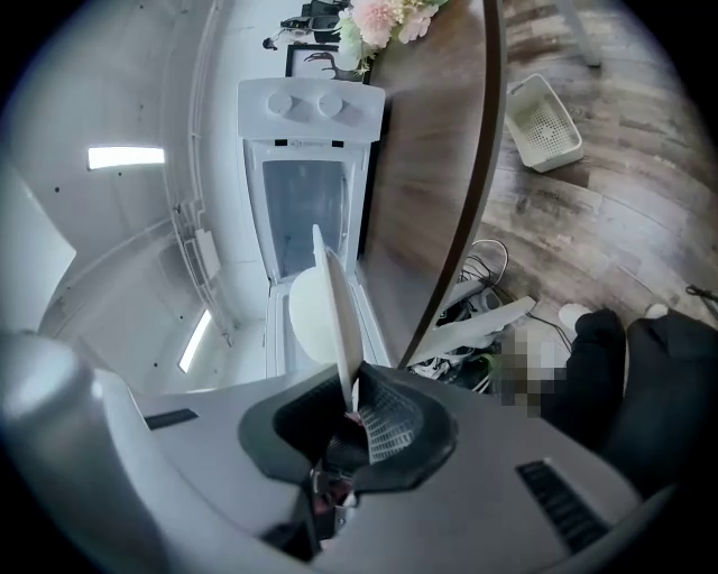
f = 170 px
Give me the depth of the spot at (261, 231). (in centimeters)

33.2 cm.

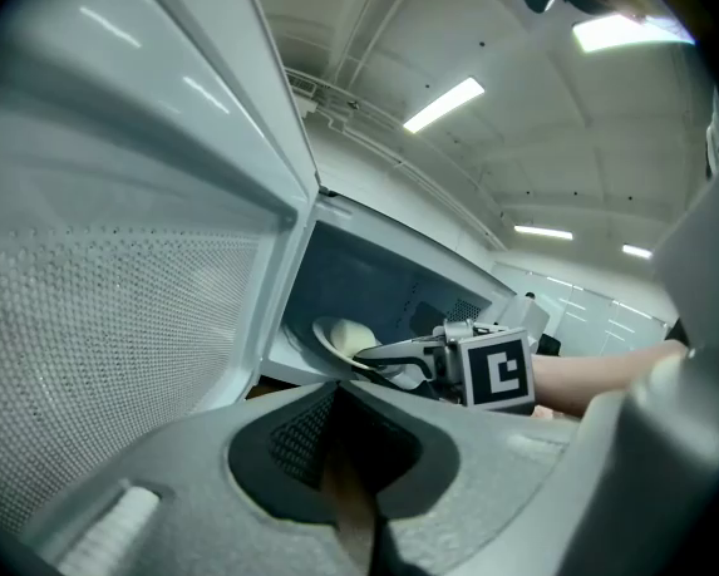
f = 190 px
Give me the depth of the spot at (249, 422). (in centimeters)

5.8 cm.

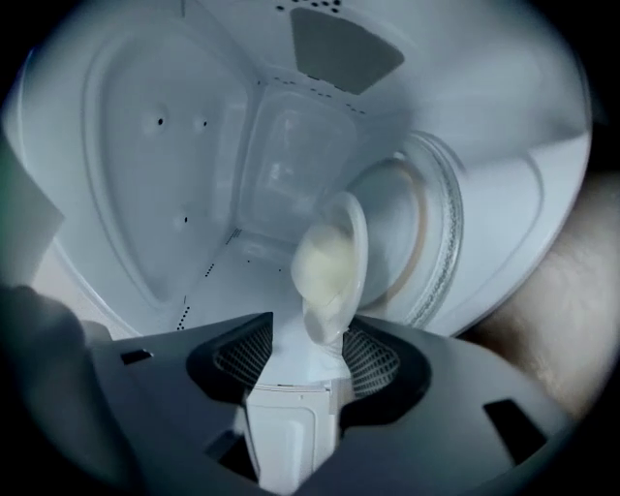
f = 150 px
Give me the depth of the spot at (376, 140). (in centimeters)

15.8 cm.

